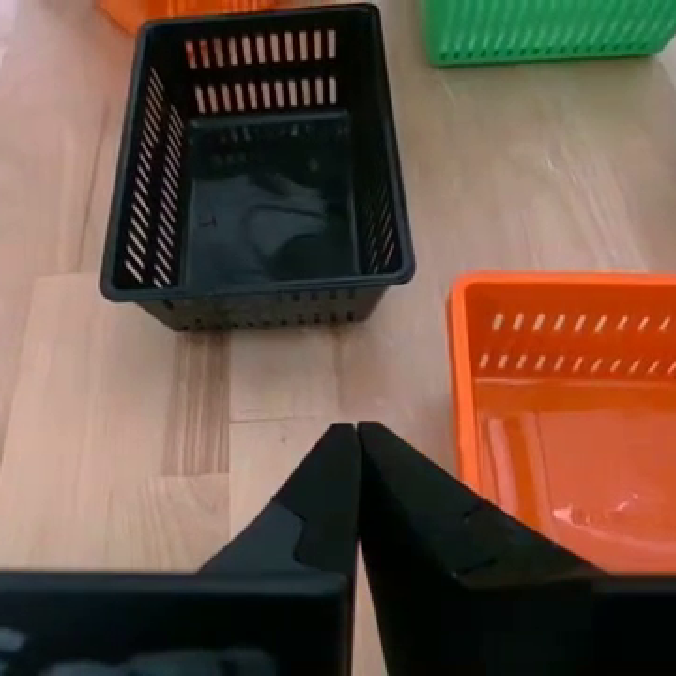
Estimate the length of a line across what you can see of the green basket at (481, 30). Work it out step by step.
Actual size ~ 12.5 cm
Edges: (425, 32), (675, 32)
Size in pixels = 675 - 425 = 250 px
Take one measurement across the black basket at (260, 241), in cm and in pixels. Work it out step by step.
Actual size ~ 10.6 cm
Edges: (117, 182), (396, 159)
Size in pixels = sqrt((396 - 117)**2 + (182 - 159)**2) = 280 px
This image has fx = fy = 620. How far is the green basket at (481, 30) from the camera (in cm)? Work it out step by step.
Distance = focal length * actual size / size in pixels = 620 * 12.5 / 250 = 31.0 cm
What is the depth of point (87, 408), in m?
0.25
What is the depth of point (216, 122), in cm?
31.6
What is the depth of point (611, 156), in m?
0.29
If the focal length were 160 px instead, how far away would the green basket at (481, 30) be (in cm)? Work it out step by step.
Distance = focal length * actual size / size in pixels = 160 * 12.5 / 250 = 8.0 cm
